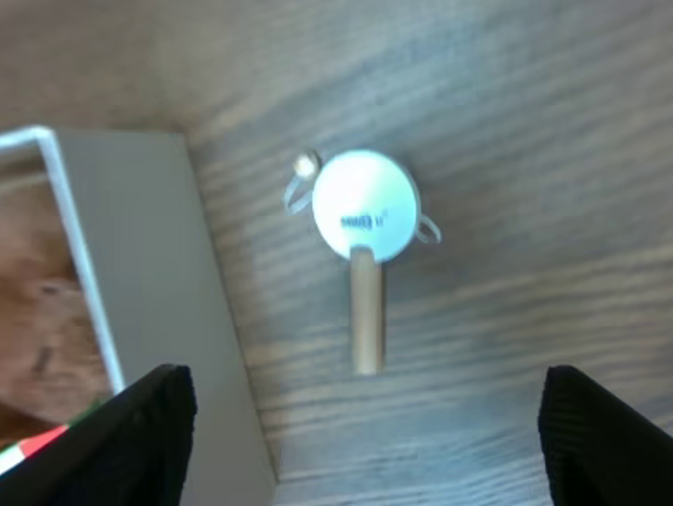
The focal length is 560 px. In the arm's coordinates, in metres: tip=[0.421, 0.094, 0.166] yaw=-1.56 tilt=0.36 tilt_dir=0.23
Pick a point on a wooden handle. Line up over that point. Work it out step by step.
Wooden handle: pixel (368, 292)
Spot straight below the gripper: (388, 243)
Error right in the image ≈ -0.009 m
Error up in the image ≈ -0.023 m
Image right, in the arm's axes = (cos(yaw), sin(yaw)) = (cos(-1.56), sin(-1.56)) = (0.011, -1.000)
Image up, in the arm's axes = (-sin(yaw), cos(yaw)) = (1.000, 0.011)
Move = error right * image right + error up * image up = -0.009 * (0.011, -1.000) + (-0.023) * (1.000, 0.011) = (-0.023, 0.009) m
New position = tip + move = (0.421, 0.094) + (-0.023, 0.009) = (0.398, 0.103) m
Distance to move = sqrt((-0.023)^2 + 0.009^2) = 0.025 m
Lined up before the move (within 0.02 m)? 0.025 >= 0.02, so no
